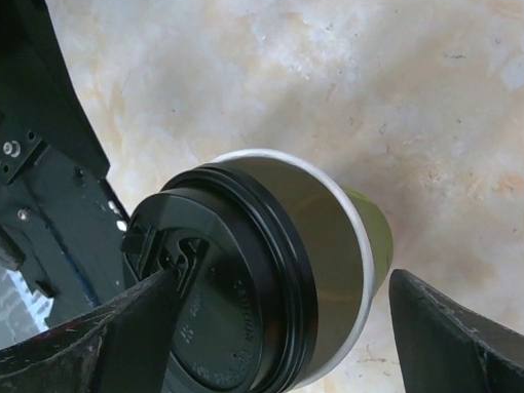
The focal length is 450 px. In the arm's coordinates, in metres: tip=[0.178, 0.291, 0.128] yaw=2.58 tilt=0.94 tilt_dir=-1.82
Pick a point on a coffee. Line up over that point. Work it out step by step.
Coffee: at (312, 246)
Going straight down, the gripper lands at: (283, 278)
Error right in the image ≈ 0.011 m
Error up in the image ≈ 0.011 m
Image right, in the arm's axes = (cos(yaw), sin(yaw)) = (cos(2.58), sin(2.58)) = (-0.846, 0.533)
Image up, in the arm's axes = (-sin(yaw), cos(yaw)) = (-0.533, -0.846)
Move = error right * image right + error up * image up = 0.011 * (-0.846, 0.533) + 0.011 * (-0.533, -0.846) = (-0.015, -0.003) m
Goal = tip + move = (0.178, 0.291) + (-0.015, -0.003) = (0.163, 0.288) m
Length of the move = sqrt((-0.015)^2 + (-0.003)^2) = 0.015 m
Lined up before the move (within 0.02 m)? 0.015 < 0.02, so yes
